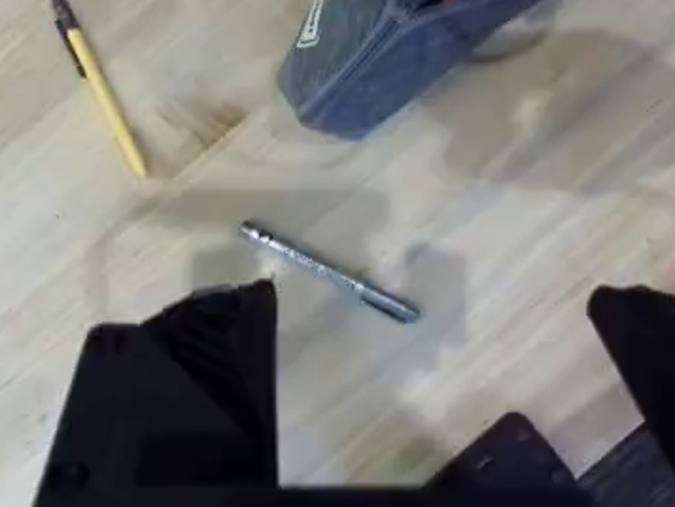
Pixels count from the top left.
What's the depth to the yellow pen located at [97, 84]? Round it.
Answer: around 19 inches
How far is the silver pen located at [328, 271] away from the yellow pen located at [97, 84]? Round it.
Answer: around 8 inches
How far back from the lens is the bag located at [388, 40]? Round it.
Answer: around 16 inches
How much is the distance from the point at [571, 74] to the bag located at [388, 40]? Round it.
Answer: around 7 inches
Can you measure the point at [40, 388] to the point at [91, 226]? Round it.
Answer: around 5 inches
